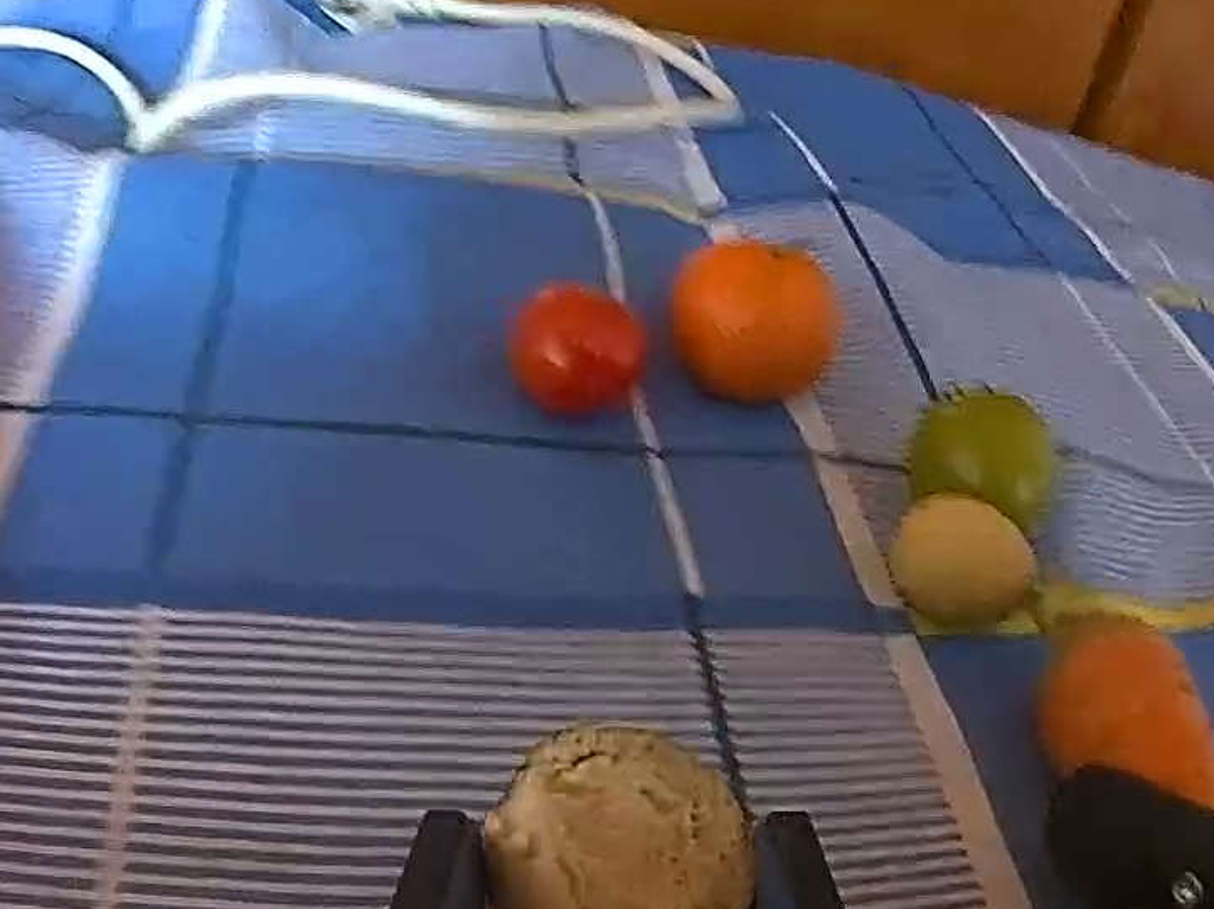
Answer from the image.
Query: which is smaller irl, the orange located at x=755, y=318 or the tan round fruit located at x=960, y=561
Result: tan round fruit
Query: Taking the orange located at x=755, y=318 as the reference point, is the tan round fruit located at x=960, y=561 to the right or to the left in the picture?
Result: right
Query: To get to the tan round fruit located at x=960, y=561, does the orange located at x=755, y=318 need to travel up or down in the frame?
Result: down
